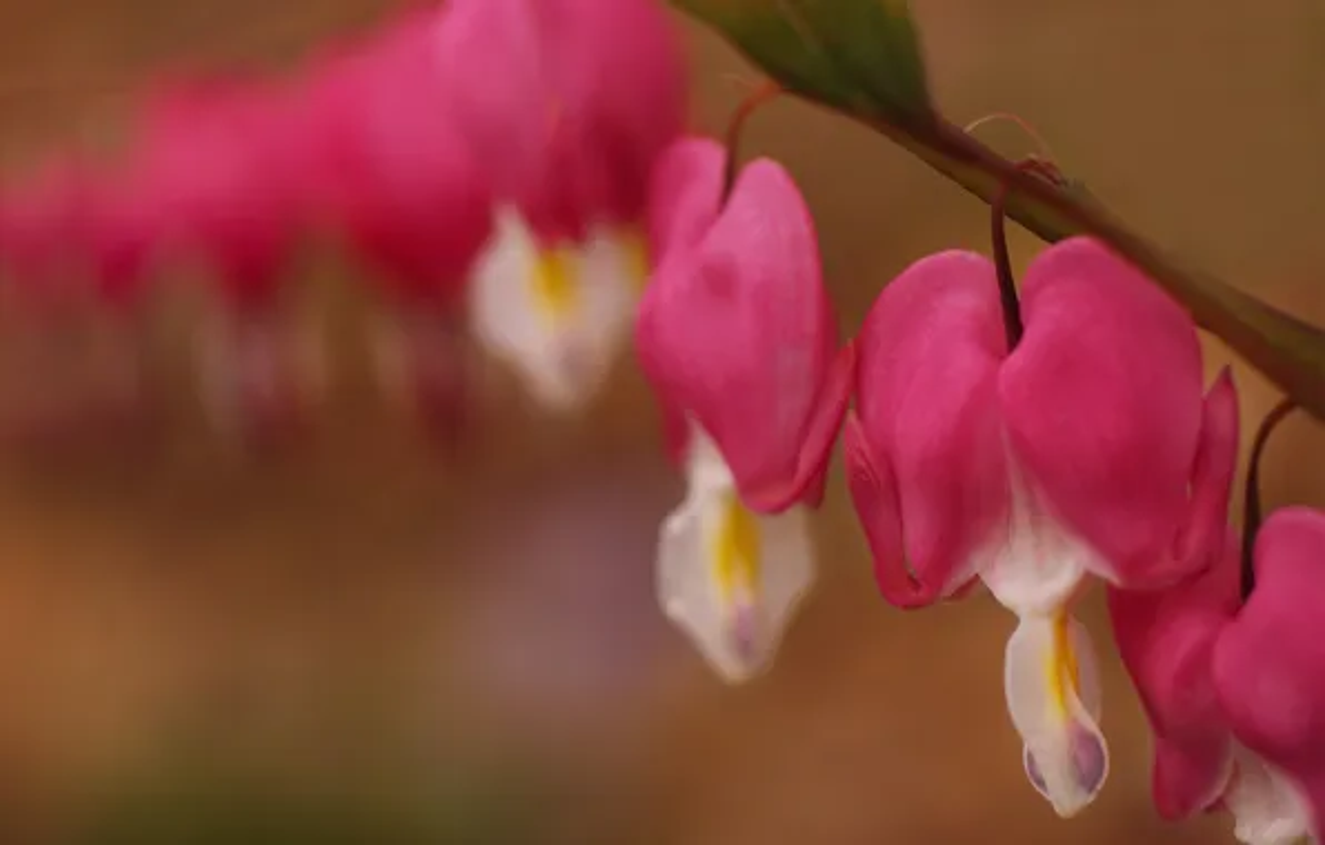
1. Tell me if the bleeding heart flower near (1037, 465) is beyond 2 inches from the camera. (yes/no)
Yes
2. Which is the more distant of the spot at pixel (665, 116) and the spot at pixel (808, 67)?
The spot at pixel (665, 116)
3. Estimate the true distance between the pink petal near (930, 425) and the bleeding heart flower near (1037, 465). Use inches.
0.2 inches
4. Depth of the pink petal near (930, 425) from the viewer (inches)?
4.6 inches
